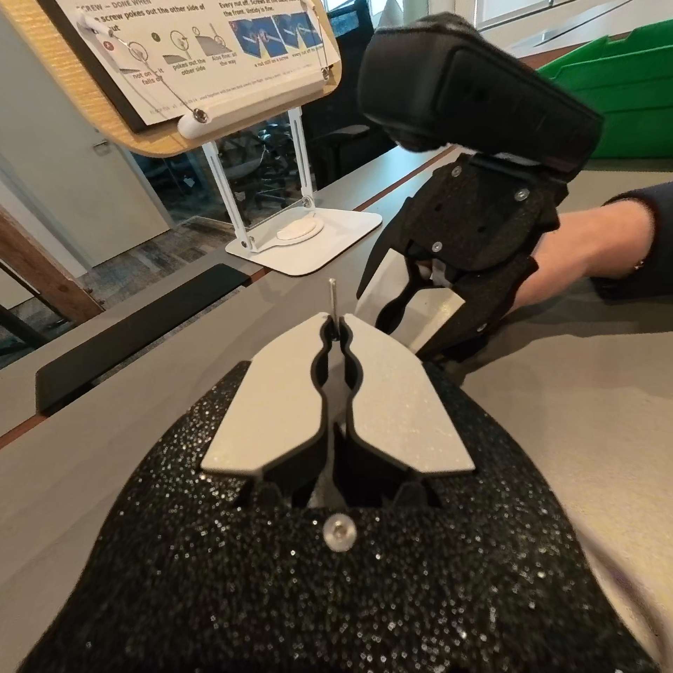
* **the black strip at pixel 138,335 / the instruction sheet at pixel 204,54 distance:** 298 mm
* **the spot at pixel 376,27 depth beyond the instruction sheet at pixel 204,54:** 2659 mm
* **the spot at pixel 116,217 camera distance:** 2989 mm
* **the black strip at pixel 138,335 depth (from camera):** 336 mm
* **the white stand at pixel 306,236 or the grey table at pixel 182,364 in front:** The grey table
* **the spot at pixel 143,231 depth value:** 3203 mm
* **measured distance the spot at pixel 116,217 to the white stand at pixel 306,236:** 3626 mm
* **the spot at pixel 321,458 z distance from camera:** 76 mm
